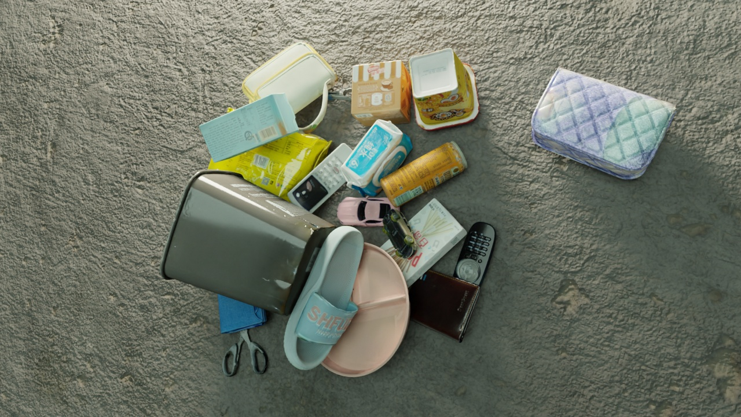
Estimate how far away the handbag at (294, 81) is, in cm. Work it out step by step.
Opposite edges: (247, 76), (322, 120)
Actual size: about 16.6 cm
Apparent size = sqrt((322 - 247)^2 + (120 - 76)^2) = 87 px
Focal length: about 530 px
Distance = focal length * actual size / apparent size = 530 * 16.6 / 87 = 101.1 cm
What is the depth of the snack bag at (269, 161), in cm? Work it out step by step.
Opposite edges: (209, 161), (322, 161)
Actual size: about 22.1 cm
Apparent size = 322 - 209 = 113 px
Distance = focal length * actual size / apparent size = 530 * 22.1 / 113 = 103.7 cm
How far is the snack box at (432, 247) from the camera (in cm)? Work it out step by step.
Opposite edges: (398, 265), (452, 215)
Actual size: about 12.8 cm
Apparent size = sqrt((452 - 398)^2 + (265 - 215)^2) = 74 px
Distance = focal length * actual size / apparent size = 530 * 12.8 / 74 = 91.7 cm
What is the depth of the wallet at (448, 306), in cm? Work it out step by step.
Opposite edges: (408, 288), (472, 311)
Actual size: about 11.4 cm
Apparent size = sqrt((472 - 408)^2 + (311 - 288)^2) = 68 px
Distance = focal length * actual size / apparent size = 530 * 11.4 / 68 = 88.9 cm
